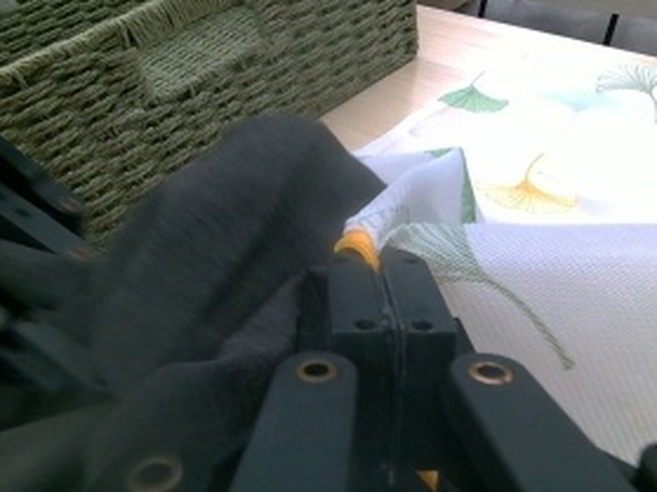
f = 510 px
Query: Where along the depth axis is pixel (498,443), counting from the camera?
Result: roughly 6 centimetres
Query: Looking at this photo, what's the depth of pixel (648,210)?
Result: roughly 28 centimetres
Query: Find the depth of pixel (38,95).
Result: roughly 26 centimetres
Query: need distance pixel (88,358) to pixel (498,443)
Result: roughly 11 centimetres
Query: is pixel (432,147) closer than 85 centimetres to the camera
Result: yes
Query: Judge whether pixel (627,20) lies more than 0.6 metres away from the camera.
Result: yes
